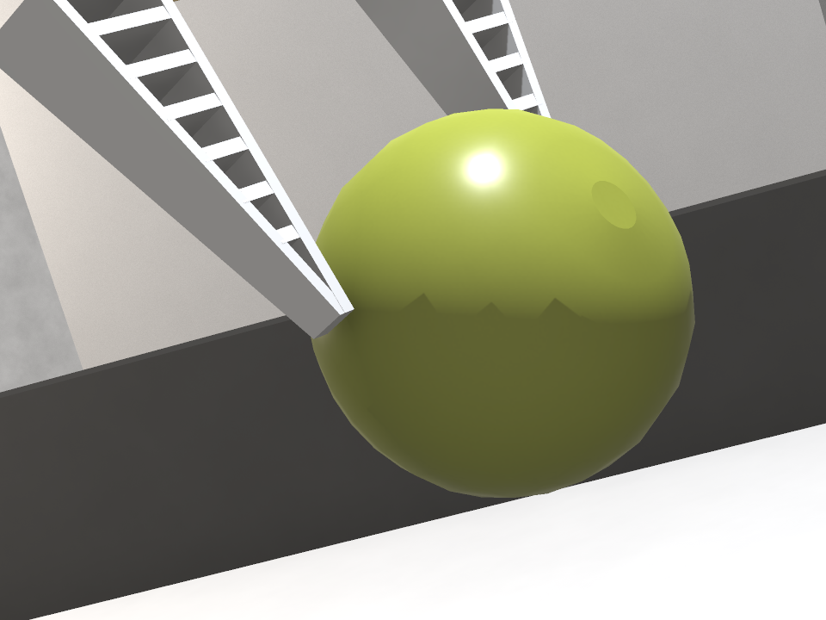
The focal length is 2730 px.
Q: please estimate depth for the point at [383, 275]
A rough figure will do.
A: Its depth is about 0.5 m.
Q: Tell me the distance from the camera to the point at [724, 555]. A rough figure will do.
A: 1.4 m.
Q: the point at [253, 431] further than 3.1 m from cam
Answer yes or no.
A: No.
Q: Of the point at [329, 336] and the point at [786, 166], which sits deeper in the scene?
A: The point at [786, 166] is deeper.
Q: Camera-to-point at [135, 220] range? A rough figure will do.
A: 1.7 m from the camera.
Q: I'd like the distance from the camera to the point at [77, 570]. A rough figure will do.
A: About 1.7 m.
